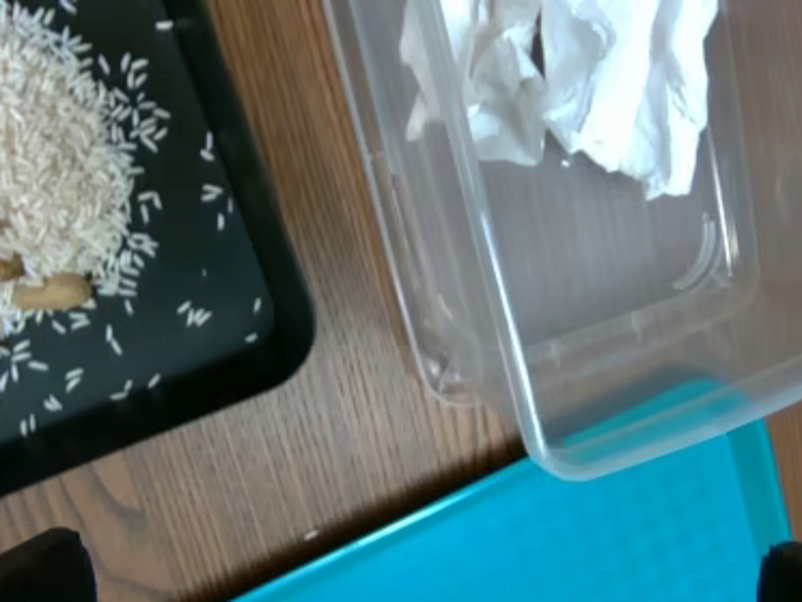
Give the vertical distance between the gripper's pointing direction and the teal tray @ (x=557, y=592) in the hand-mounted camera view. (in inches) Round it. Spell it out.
Down by eight inches.
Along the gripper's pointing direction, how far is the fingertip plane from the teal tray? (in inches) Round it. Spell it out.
Seven inches.
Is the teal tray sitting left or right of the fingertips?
Right.
